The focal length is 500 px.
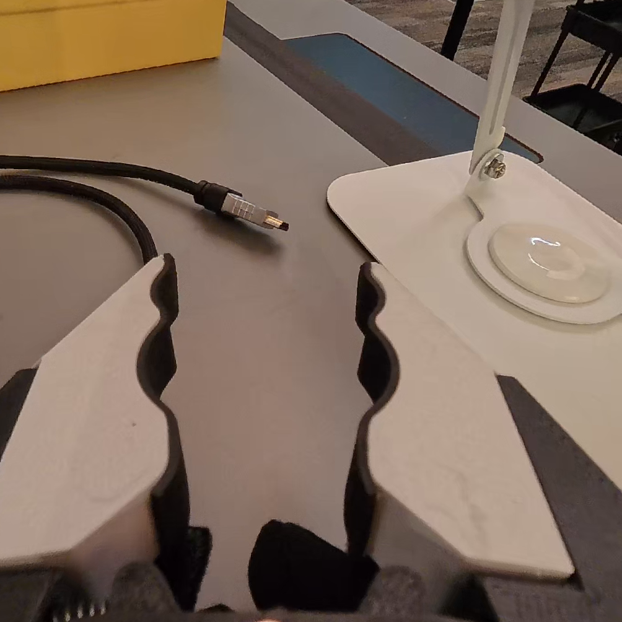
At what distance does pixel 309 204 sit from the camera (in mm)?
302

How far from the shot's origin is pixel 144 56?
1.256 feet

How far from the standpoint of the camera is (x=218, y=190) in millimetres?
266

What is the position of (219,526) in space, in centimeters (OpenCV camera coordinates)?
(-3.3, 7.4, 16.9)

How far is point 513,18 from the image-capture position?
9.28 inches

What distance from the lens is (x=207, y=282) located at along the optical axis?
0.807 ft

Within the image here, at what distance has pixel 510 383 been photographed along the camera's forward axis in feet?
0.308

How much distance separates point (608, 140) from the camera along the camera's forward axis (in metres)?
2.015

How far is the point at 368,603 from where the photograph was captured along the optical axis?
5.9 cm

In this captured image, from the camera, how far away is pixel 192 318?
22.9 cm

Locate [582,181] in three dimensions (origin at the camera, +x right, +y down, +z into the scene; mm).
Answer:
(186, -90, 369)
